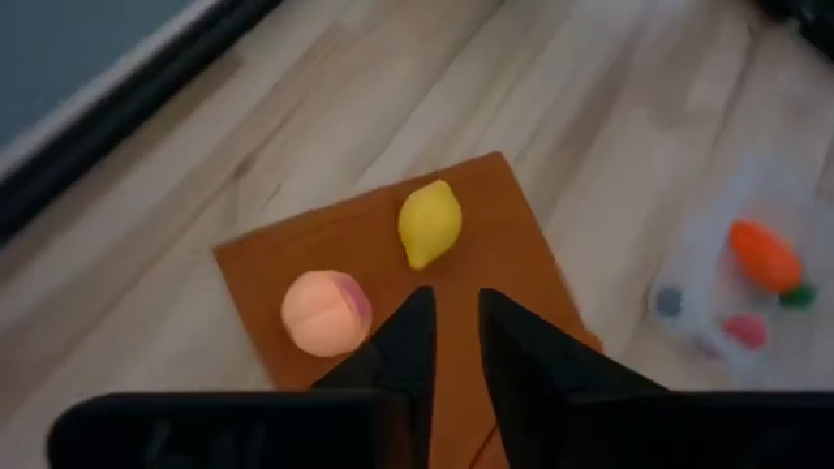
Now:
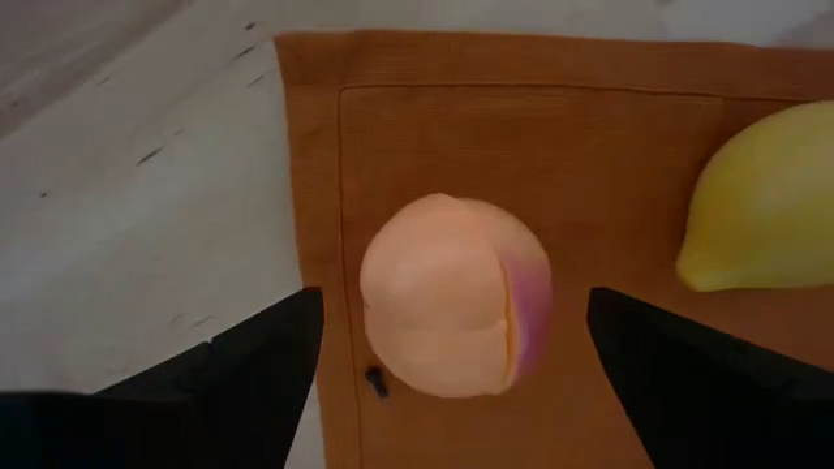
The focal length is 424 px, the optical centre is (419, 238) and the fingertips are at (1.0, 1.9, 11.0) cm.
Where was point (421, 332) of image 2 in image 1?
[311, 319]
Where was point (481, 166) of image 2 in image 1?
[314, 263]
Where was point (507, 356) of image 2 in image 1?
[351, 313]
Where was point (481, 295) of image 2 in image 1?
[330, 298]
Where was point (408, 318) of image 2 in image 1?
[305, 314]
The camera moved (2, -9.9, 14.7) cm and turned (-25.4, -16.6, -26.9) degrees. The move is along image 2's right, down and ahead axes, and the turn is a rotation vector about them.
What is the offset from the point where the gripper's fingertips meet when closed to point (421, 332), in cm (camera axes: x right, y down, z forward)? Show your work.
In image 1: (311, 319)
Lens distortion: small
Corrected for the turn = (311, 319) rotated by (25.4, 16.6, 26.9) degrees = (452, 104)
Disparity in y = 104 - 332 = -228 px
Pixels from centre = 104 - 238 = -134 px
Depth = (focal length * move down - pixels from centre * move ahead) / disparity = (424 * (-9.9) - (-134) * 14.7) / (-228) = (-4197.6 - (-1969.8)) / (-228) = -2227.8 / (-228) = 9.8 cm
Right of the camera = (x - centre x) * depth / focal length = (421 - 419) * 9.8 / 424 = 0.0 cm
Down from the camera = (y - centre y) * depth / focal length = (332 - 238) * 9.8 / 424 = 2.2 cm
Offset = (right, down, depth) - fingertips = (0.0, 2.2, 9.8) - (1.0, 1.9, 11.0) = (-1.0, 0.3, -1.2) cm
Between the fingers? yes
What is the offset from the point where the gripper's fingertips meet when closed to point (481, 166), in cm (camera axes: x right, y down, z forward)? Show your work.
In image 1: (314, 263)
Lens distortion: small
Corrected for the turn = (314, 263) rotated by (25.4, 16.6, 26.9) degrees = (479, 49)
Disparity in y = 49 - 166 = -117 px
Pixels from centre = 49 - 238 = -189 px
Depth = (focal length * move down - pixels from centre * move ahead) / disparity = (424 * (-9.9) - (-189) * 14.7) / (-117) = (-4197.6 - (-2778.3)) / (-117) = -1419.3 / (-117) = 12.1 cm
Right of the camera = (x - centre x) * depth / focal length = (481 - 419) * 12.1 / 424 = 1.8 cm
Down from the camera = (y - centre y) * depth / focal length = (166 - 238) * 12.1 / 424 = -2.1 cm
Offset = (right, down, depth) - fingertips = (1.8, -2.1, 12.1) - (1.0, 1.9, 11.0) = (0.8, -4.0, 1.1) cm
Between the fingers? no
